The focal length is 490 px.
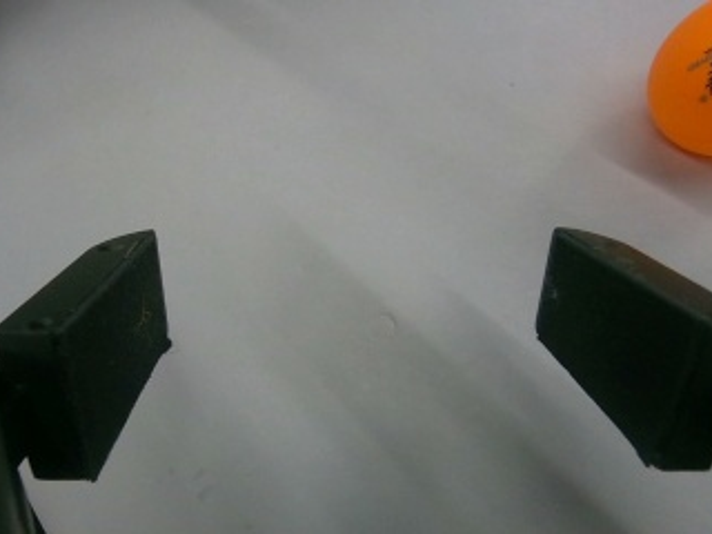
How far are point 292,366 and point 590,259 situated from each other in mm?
81

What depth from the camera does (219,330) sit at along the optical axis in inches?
5.45

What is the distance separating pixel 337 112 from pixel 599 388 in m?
0.122

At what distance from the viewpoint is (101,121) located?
18.2 cm

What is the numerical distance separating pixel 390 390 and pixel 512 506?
1.46 inches

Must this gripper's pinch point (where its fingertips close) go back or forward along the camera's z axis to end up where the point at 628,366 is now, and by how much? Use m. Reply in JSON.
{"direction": "back", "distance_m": 0.039}

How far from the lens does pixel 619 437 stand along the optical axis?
11.4 cm

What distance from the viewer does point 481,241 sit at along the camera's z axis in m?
0.139

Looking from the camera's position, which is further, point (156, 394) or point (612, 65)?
point (612, 65)

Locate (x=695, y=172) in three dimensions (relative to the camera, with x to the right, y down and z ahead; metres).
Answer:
(0.093, -0.026, 0.140)

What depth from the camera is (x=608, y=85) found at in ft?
0.511

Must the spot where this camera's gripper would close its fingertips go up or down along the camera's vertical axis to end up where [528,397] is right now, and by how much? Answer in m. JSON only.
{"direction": "down", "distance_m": 0.025}

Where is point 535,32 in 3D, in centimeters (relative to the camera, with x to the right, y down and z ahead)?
(6.1, -8.0, 16.9)

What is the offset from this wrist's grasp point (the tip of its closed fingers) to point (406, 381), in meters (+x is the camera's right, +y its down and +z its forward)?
(0.013, 0.023, 0.013)

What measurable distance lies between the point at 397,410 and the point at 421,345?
18 mm

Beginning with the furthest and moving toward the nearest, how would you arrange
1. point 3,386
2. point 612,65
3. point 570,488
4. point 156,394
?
point 612,65 > point 156,394 > point 570,488 > point 3,386

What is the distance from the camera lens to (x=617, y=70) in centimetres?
15.8

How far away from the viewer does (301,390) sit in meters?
0.128

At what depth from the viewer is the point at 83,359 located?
68 mm

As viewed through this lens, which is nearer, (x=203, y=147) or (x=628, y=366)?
(x=628, y=366)

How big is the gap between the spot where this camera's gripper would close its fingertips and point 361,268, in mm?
29

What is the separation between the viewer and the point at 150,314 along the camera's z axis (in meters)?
0.092

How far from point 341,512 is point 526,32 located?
162 mm

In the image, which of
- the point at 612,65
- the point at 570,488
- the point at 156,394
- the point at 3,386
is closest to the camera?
the point at 3,386

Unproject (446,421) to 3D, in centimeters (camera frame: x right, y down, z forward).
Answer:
(2.2, 3.8, 12.0)

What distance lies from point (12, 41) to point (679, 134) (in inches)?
10.55

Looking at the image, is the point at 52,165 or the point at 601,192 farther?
the point at 52,165
